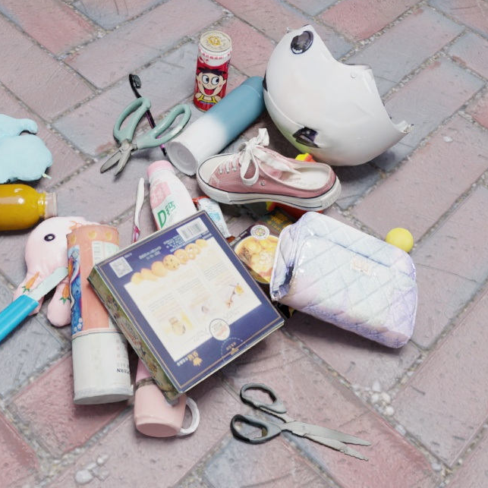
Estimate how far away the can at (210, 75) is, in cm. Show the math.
Endpoints: (214, 29), (206, 110)
True span ≈ 13.3 cm
Span in the image = √((214 − 206)² + (110 − 29)²) = 81 px
Focal length ≈ 700 px
Depth = focal length × true span ÷ span in the image = 700 × 13.3 ÷ 81 = 114.9 cm
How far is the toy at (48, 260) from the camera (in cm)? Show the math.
Endpoints: (79, 216), (52, 324)
True span ≈ 15.1 cm
Span in the image = √((79 − 52)² + (324 − 216)²) = 111 px
Depth = focal length × true span ÷ span in the image = 700 × 15.1 ÷ 111 = 95.2 cm
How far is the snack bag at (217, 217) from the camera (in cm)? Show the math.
Endpoints: (194, 198), (234, 239)
True span ≈ 8.5 cm
Span in the image = √((234 − 194)² + (239 − 198)²) = 57 px
Depth = focal length × true span ÷ span in the image = 700 × 8.5 ÷ 57 = 104.4 cm
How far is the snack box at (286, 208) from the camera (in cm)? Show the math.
Endpoints: (309, 153), (271, 212)
True span ≈ 10.5 cm
Span in the image = √((309 − 271)² + (212 − 153)²) = 70 px
Depth = focal length × true span ÷ span in the image = 700 × 10.5 ÷ 70 = 105.0 cm
